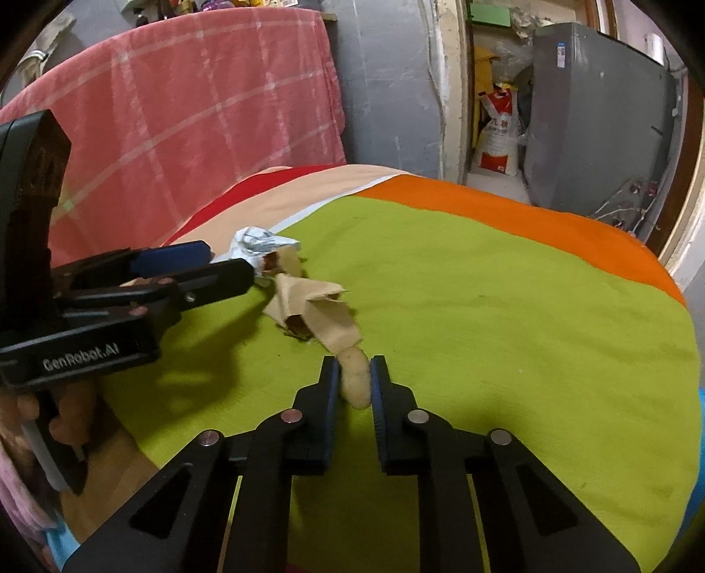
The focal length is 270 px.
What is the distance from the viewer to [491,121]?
1027 millimetres

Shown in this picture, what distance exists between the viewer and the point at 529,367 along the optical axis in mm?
102

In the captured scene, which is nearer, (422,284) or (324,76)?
(422,284)

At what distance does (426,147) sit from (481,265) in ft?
1.632

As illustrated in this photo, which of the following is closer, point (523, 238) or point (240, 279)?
point (240, 279)

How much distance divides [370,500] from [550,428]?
8.1cm

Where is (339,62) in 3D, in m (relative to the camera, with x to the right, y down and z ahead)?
(-0.022, -0.497, 0.425)

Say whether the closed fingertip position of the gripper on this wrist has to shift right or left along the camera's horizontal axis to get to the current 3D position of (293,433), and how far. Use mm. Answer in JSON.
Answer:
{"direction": "left", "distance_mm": 17}

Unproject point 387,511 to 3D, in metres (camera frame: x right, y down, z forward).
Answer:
(0.014, 0.081, 0.077)

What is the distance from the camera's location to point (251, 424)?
0.345ft

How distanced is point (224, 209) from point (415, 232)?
0.569 feet

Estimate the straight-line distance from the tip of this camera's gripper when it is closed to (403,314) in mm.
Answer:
37

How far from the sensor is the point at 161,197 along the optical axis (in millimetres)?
225

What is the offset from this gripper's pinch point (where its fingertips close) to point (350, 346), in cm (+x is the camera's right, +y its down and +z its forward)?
(0.0, -1.2, -0.3)

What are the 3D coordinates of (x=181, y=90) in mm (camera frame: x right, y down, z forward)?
(-181, -219, 185)

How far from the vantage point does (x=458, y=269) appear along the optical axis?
145mm

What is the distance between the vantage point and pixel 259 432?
2.61 inches

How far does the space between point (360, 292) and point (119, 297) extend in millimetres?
118

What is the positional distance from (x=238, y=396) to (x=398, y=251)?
4.71 inches

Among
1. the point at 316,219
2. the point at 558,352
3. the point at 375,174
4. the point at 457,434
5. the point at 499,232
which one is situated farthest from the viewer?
the point at 375,174

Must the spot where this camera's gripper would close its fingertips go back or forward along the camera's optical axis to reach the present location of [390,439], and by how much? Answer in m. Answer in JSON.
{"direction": "back", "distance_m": 0.060}

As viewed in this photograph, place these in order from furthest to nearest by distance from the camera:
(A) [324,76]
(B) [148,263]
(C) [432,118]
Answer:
(C) [432,118], (A) [324,76], (B) [148,263]

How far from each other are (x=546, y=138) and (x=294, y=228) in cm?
112.4

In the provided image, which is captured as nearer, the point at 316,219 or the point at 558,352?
the point at 558,352

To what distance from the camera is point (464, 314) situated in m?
0.127

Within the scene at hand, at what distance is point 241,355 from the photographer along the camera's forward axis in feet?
0.427

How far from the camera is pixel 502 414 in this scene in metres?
0.093
